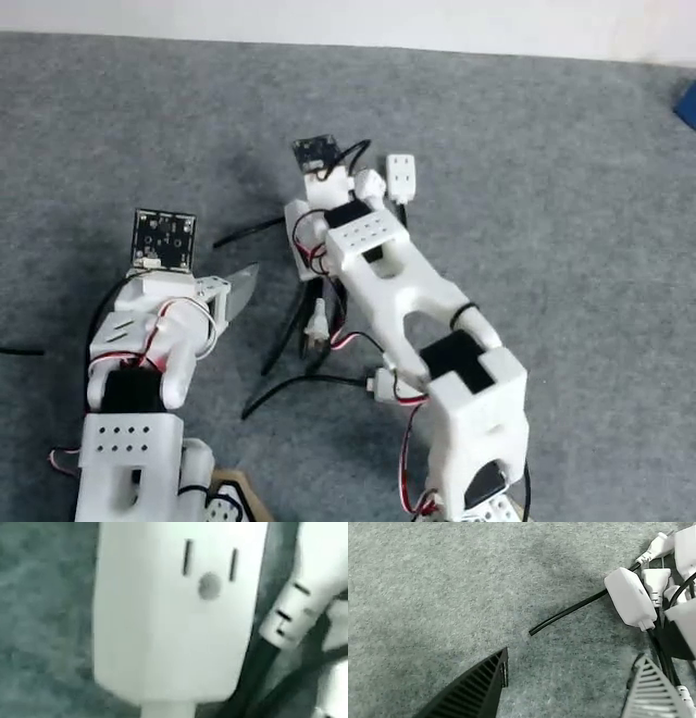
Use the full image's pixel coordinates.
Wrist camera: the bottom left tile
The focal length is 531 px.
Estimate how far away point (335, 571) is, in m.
0.115
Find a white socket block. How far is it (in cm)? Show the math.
Location: (184, 578)
Edge pixels: (96, 578), (255, 600)
Span in the image = √((255 - 96)² + (600 - 578)²) = 161 px
Actual span ≈ 3.3 cm
Depth = focal length × actual span / span in the image = 531 × 3.3 / 161 = 10.9 cm
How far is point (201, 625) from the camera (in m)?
0.106
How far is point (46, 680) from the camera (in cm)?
12.9
